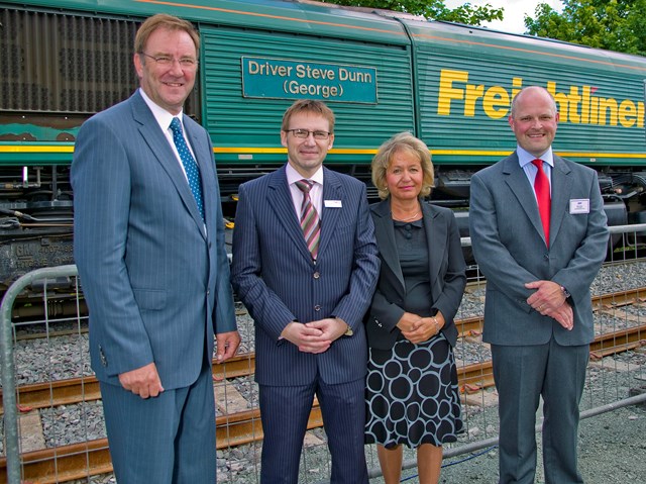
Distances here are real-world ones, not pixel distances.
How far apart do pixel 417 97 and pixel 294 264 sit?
605 centimetres

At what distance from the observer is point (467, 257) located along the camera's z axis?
8133mm

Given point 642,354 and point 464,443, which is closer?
point 464,443

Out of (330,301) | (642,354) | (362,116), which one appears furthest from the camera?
(362,116)

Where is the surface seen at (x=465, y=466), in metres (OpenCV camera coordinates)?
(0.80, 1.25, 3.53)

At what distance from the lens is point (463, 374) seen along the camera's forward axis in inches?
169

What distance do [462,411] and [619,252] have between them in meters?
7.50

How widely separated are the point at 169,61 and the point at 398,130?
19.8 ft

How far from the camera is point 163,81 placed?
219 centimetres

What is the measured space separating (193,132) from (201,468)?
48.8 inches

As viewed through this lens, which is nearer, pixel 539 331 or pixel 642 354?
pixel 539 331

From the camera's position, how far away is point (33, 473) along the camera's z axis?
318 centimetres

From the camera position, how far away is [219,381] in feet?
13.6

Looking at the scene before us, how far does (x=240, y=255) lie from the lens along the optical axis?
2.58 meters

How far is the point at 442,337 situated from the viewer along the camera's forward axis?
2812 millimetres

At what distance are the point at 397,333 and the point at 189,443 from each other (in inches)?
39.2

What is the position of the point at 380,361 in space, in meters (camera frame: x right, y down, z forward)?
(0.25, 0.52, 2.76)

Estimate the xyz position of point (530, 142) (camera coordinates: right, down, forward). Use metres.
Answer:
(0.95, -0.45, 2.89)

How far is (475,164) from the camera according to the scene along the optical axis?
347 inches

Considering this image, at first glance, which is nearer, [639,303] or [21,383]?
[21,383]

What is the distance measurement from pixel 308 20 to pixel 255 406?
477cm

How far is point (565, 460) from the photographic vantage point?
282 cm

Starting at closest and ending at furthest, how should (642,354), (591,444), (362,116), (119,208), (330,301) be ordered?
1. (119,208)
2. (330,301)
3. (591,444)
4. (642,354)
5. (362,116)
